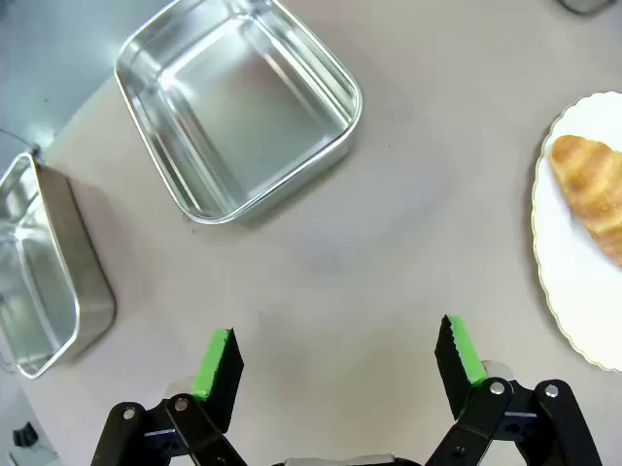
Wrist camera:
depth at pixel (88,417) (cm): 26.9
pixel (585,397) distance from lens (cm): 19.7
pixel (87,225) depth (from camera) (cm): 28.1
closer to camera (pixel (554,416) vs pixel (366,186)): pixel (554,416)
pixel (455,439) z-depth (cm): 7.1
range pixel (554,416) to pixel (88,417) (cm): 37.3
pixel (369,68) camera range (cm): 24.6
